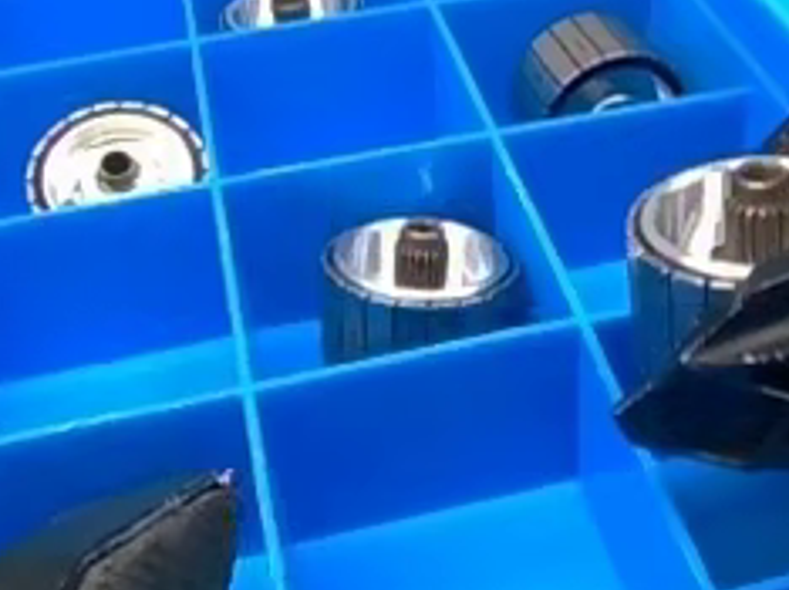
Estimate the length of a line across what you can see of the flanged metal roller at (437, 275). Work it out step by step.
Physical size ≈ 3.3 cm
Endpoints: (326, 298), (515, 260)
Size in the image = √((515 − 326)² + (298 − 260)²) = 193 px
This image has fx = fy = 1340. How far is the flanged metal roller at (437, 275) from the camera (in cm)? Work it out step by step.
Depth = focal length × physical size / size in the image = 1340 × 3.3 / 193 = 22.9 cm
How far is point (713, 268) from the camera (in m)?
0.17
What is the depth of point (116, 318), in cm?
24.0
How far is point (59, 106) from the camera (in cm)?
26.3
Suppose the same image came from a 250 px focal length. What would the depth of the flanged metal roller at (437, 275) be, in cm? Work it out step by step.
Depth = focal length × physical size / size in the image = 250 × 3.3 / 193 = 4.3 cm
